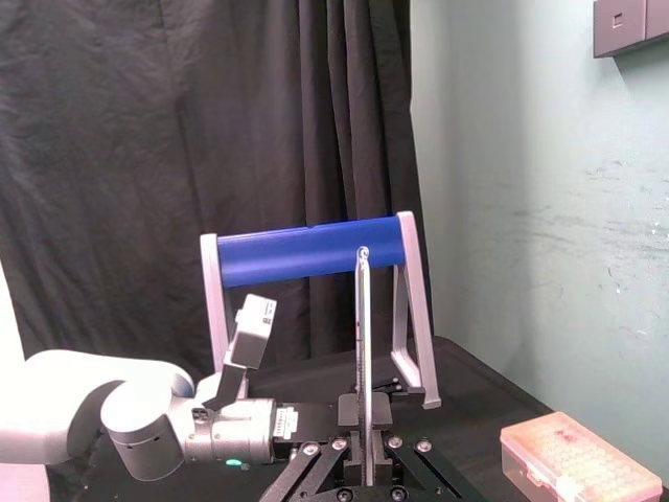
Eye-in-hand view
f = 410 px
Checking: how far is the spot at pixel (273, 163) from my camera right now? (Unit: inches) 46 inches.
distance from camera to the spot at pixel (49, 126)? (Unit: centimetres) 123 centimetres.
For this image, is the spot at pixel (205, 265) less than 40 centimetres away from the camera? No.
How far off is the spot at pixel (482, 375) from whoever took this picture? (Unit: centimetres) 66 centimetres.
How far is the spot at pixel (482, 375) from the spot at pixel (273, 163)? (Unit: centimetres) 80 centimetres.
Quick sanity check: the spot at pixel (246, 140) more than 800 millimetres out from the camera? Yes.
